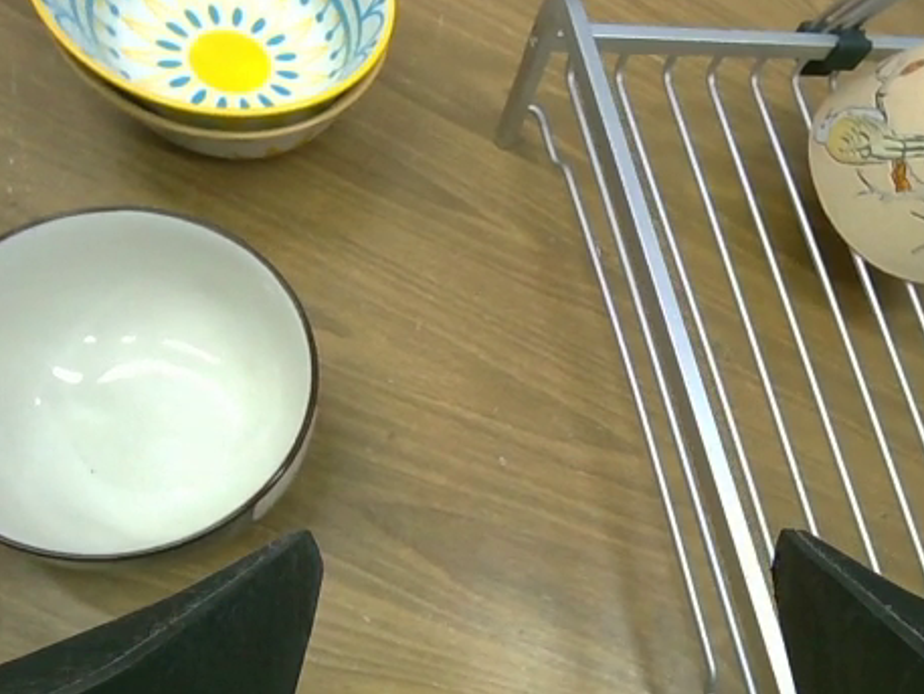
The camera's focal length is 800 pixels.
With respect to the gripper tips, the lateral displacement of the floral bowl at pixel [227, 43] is 0.14 m left.
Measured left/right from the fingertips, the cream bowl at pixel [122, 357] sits 0.15 m left.
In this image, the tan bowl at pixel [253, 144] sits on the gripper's left.
